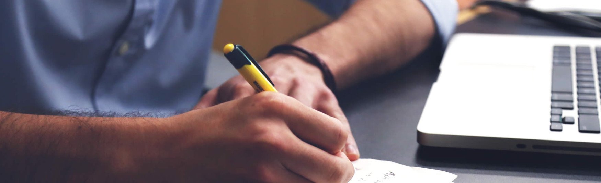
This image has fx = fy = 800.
(1) Where along the depth axis is the black pen clip near [254, 63], counting from the camera?
(A) 22.6 inches (B) 62.6 inches (C) 13.6 inches (D) 37.6 inches
Solution: (A)
(2) Estimate the true distance between the black bracelet near [307, 59] and the yellow pen near [248, 68].
(A) 9.0 inches (B) 4.8 inches
Solution: (A)
(3) Checking: how far is the point at [415, 7] from my camera right now?
(A) 20.2 inches (B) 36.9 inches
Solution: (B)
(4) Which sits closer to the camera, the black bracelet near [307, 59] or the yellow pen near [248, 68], in this frame?
(A) the yellow pen (B) the black bracelet
Solution: (A)
